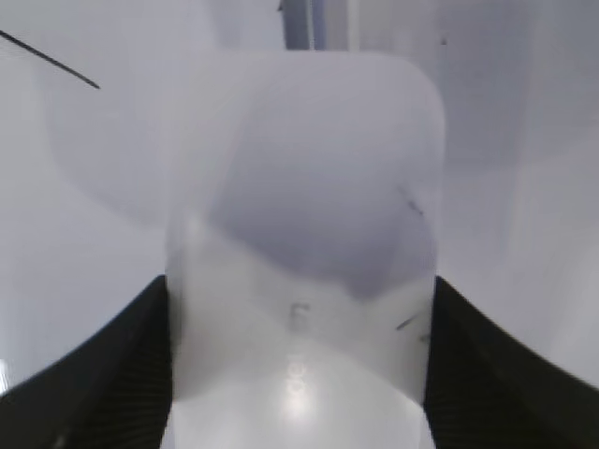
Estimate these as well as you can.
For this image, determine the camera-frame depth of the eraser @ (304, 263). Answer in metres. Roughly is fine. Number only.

0.10

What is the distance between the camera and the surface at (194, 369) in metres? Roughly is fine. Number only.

0.11

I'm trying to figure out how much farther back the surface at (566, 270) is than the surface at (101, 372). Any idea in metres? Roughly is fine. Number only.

0.18

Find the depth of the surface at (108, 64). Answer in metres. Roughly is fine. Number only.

0.19

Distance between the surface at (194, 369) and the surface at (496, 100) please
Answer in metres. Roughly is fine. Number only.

0.19

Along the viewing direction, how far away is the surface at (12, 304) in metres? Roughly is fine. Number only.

0.21

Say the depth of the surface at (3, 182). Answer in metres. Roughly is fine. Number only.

0.20

